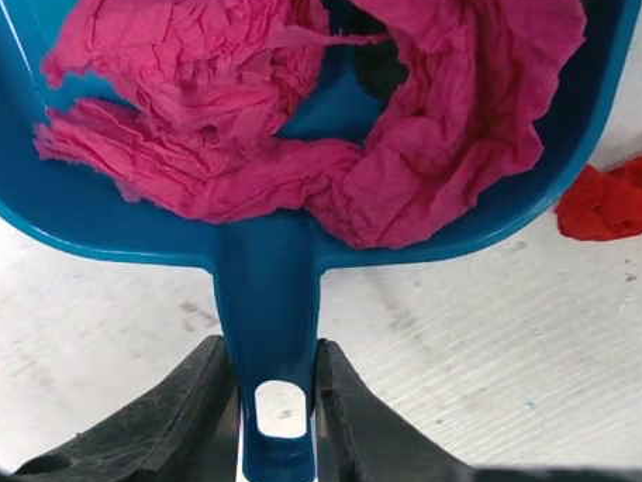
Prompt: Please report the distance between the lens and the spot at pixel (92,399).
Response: 0.239 m.

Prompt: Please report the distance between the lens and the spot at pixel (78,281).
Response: 0.220 m.

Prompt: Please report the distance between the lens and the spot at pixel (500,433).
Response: 0.234 m.

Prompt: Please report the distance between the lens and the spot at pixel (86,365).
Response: 0.233 m.

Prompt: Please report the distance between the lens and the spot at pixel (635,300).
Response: 0.212 m.

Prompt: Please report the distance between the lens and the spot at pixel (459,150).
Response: 0.100 m.

